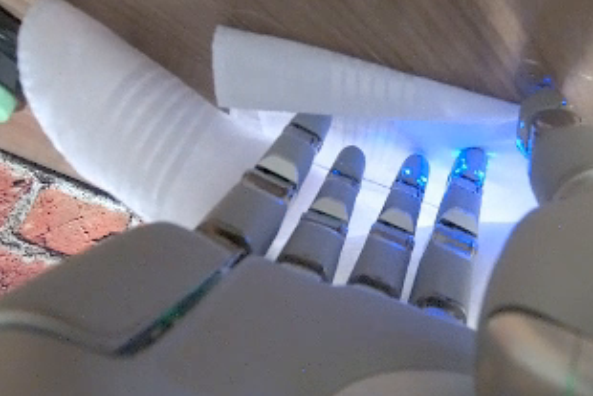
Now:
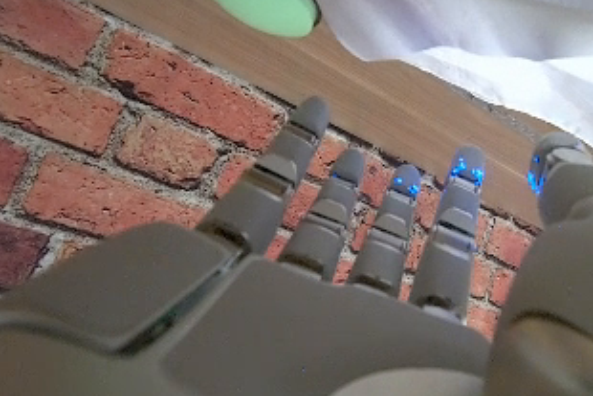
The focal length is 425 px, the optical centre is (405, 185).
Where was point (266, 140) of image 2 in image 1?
[0, 213]
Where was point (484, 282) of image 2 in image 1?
hidden
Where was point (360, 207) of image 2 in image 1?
hidden
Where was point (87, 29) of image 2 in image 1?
out of view
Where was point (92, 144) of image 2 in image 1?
out of view
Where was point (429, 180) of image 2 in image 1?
hidden
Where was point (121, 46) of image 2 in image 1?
out of view
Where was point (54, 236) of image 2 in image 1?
out of view
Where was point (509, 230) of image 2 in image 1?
hidden
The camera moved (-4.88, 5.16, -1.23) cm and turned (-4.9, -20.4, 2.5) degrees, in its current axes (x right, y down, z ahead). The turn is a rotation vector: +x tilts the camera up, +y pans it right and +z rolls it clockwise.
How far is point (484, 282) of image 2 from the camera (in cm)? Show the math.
Match in image 1: hidden, so can't triangulate
Estimated depth ≈ 72.4 cm
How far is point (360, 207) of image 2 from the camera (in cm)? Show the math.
Match in image 1: hidden, so can't triangulate
Estimated depth ≈ 60.1 cm
